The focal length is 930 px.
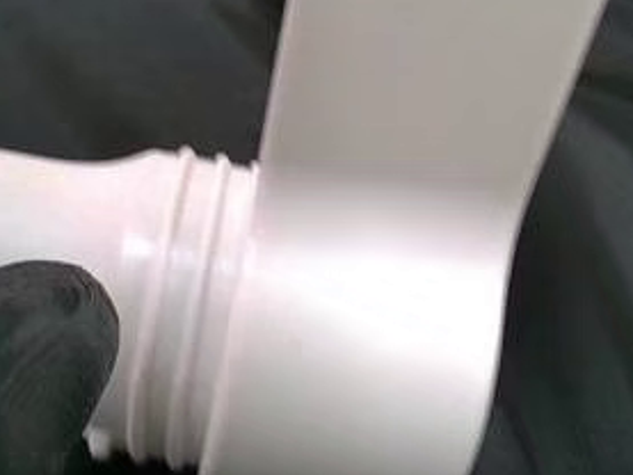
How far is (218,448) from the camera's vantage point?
0.404ft

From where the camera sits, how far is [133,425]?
0.122 meters

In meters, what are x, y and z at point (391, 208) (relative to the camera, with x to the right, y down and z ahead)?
(0.010, -0.004, 0.125)

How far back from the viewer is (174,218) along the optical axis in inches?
4.91

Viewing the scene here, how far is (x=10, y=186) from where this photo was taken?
12.6 centimetres

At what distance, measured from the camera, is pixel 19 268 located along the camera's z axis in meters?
0.093

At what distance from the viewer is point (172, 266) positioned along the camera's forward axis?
0.122 metres

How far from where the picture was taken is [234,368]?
12.1cm

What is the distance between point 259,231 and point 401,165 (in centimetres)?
2.1

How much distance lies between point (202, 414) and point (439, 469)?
3.3cm

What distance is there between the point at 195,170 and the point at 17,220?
25 mm

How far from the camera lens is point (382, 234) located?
126 mm

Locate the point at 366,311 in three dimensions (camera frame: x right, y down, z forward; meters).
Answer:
(0.007, 0.010, 0.123)

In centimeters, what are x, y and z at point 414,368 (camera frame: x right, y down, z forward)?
(1.3, 1.7, 12.4)

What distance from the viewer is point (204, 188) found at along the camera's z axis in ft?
0.421
